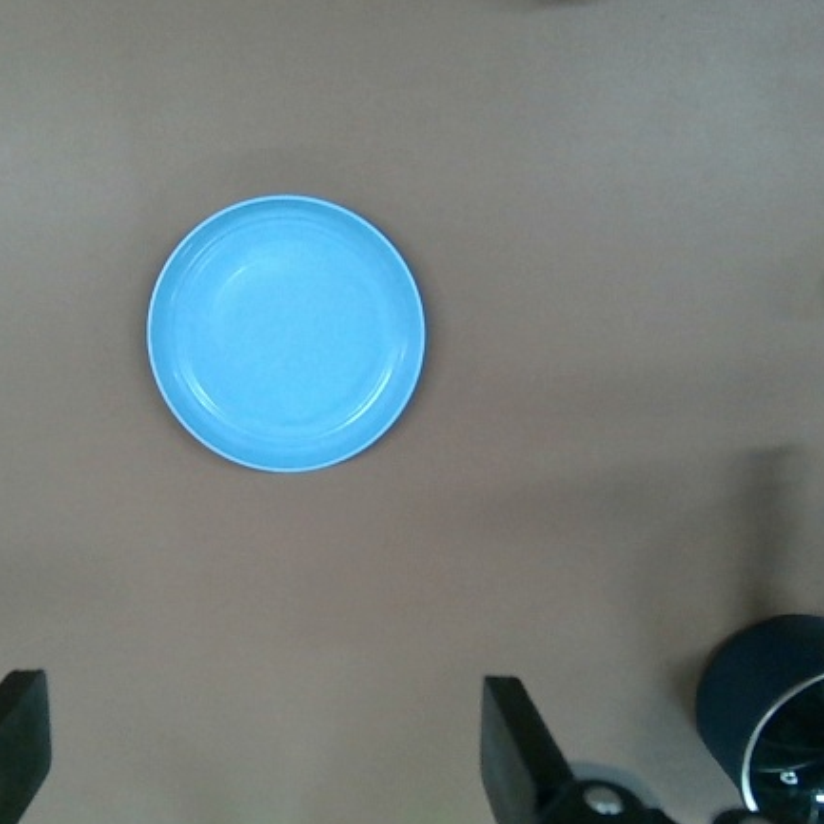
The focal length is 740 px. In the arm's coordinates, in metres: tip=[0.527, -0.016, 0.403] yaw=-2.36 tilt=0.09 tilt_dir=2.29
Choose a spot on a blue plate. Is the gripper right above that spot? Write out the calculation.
Blue plate: at (284, 322)
Going straight down, the gripper lands at: (303, 394)
Offset right in the picture ~ -0.013 m
Offset up in the picture ~ 0.054 m
Picture right, in the arm's axes = (cos(yaw), sin(yaw)) = (cos(-2.36), sin(-2.36)) = (-0.710, -0.704)
Picture up, in the arm's axes = (-sin(yaw), cos(yaw)) = (0.704, -0.710)
Move = offset right * picture right + offset up * picture up = -0.013 * (-0.710, -0.704) + 0.054 * (0.704, -0.710) = (0.047, -0.029) m
Target = tip + move = (0.527, -0.016) + (0.047, -0.029) = (0.574, -0.045) m
Distance to move = sqrt(0.047**2 + (-0.029)**2) = 0.055 m
Lined up (within 0.02 m)? 0.055 >= 0.02, so no
